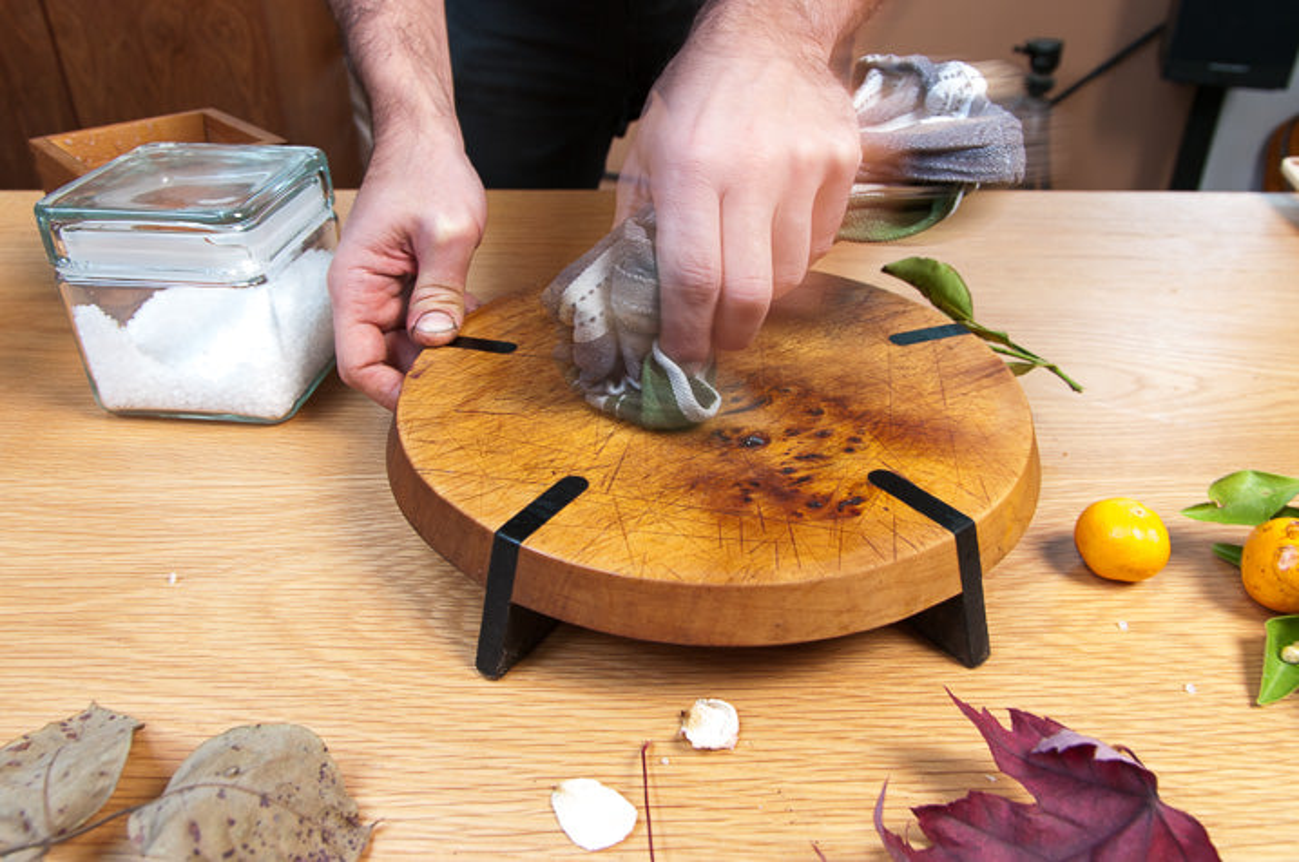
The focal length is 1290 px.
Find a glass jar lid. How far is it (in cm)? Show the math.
Pixel: (185, 212)
Edges: (40, 230), (330, 191)
Apparent size = √((330 − 40)² + (230 − 191)²) = 293 px
True size ≈ 12.9 cm
Distance from the camera = focal length × true size ÷ apparent size = 1290 × 12.9 ÷ 293 = 56.8 cm
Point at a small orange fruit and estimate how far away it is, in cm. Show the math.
Pixel: (1122, 540)
Edges: (1078, 520), (1167, 560)
Apparent size = √((1167 − 1078)² + (560 − 520)²) = 98 px
True size ≈ 3.8 cm
Distance from the camera = focal length × true size ÷ apparent size = 1290 × 3.8 ÷ 98 = 50.0 cm
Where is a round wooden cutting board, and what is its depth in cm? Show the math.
Pixel: (731, 475)
Edges: (394, 480), (1035, 464)
Apparent size = √((1035 − 394)² + (480 − 464)²) = 641 px
True size ≈ 24.4 cm
Distance from the camera = focal length × true size ÷ apparent size = 1290 × 24.4 ÷ 641 = 49.1 cm
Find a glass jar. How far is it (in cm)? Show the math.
Pixel: (200, 277)
Edges: (69, 183), (327, 372)
Apparent size = √((327 − 69)² + (372 − 183)²) = 320 px
True size ≈ 14.3 cm
Distance from the camera = focal length × true size ÷ apparent size = 1290 × 14.3 ÷ 320 = 57.6 cm
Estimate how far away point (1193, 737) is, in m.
0.441
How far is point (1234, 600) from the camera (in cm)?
50.2
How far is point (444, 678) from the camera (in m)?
0.467
